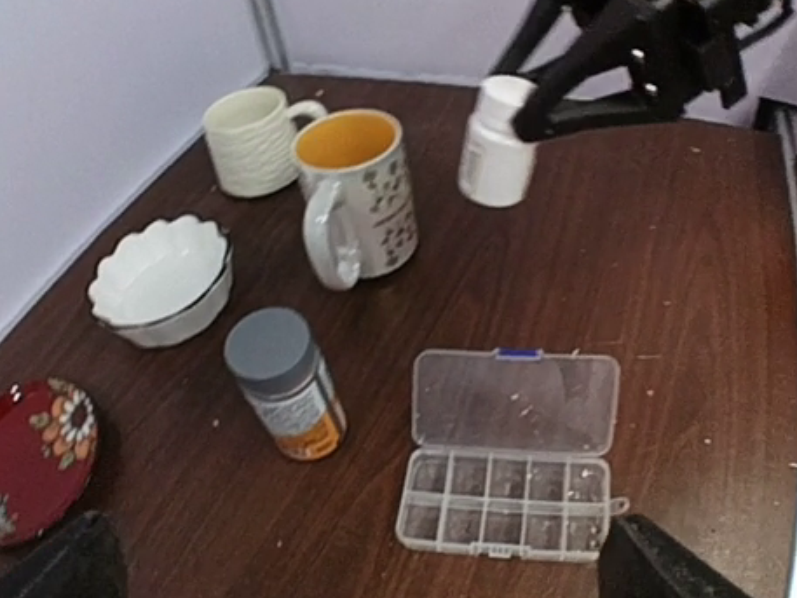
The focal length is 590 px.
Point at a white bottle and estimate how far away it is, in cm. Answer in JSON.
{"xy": [494, 173], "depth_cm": 26.1}
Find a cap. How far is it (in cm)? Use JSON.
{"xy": [269, 347], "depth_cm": 32.8}
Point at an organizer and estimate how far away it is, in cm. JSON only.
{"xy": [506, 480], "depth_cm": 34.0}
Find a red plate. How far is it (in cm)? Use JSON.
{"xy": [21, 469], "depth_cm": 40.7}
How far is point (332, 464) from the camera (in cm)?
38.3
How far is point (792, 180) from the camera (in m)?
0.493
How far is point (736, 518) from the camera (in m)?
0.291
